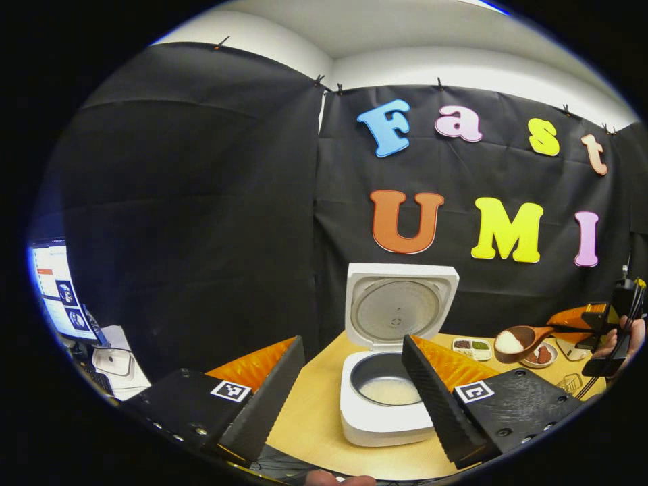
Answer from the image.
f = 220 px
Q: How far does the camera sit from pixel 466,322? In millimeters, please.
A: 732 millimetres
Q: distance from camera to pixel 341,190? In millimeters, please.
A: 968 millimetres
Q: Is pixel 418,269 farther from the camera than pixel 532,220, or is it the other way around?
A: pixel 532,220
Q: What distance separates pixel 343,248 from the camera? In millimeters, please.
A: 984 millimetres
Q: Depth to pixel 371,291, please. In millimeters, please.
A: 391 millimetres
Q: Tell me the distance between the camera and pixel 272,197. In millimeters, please.
A: 834 millimetres
